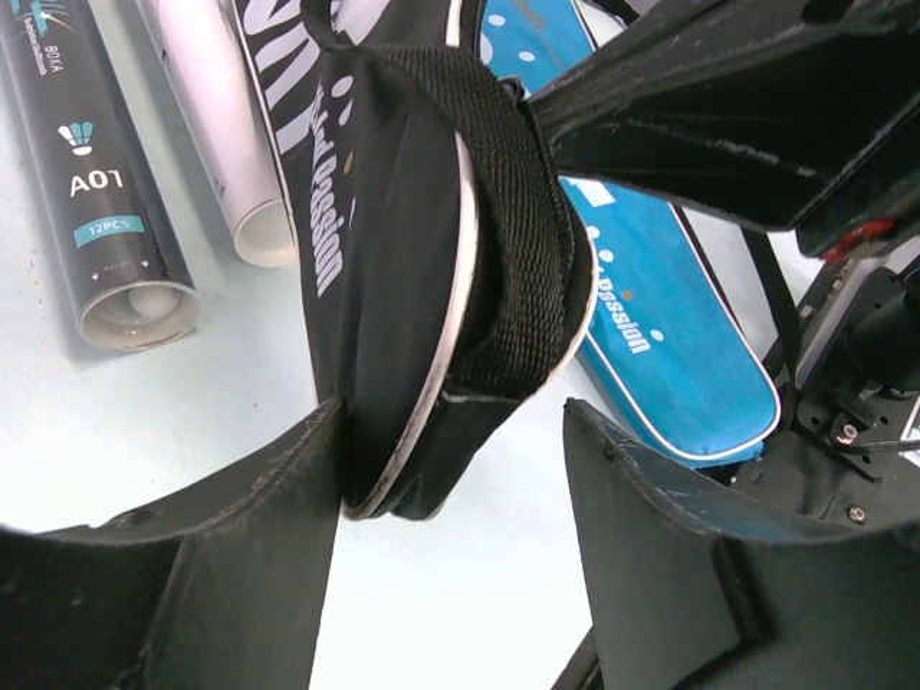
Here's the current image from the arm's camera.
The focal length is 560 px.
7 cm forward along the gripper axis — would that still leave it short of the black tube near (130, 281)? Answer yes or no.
Yes.
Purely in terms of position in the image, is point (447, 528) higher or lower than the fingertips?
Lower.
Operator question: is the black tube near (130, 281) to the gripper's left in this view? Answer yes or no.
Yes.
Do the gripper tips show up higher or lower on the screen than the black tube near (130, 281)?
Lower.
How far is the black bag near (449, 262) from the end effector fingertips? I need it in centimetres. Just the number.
5.7
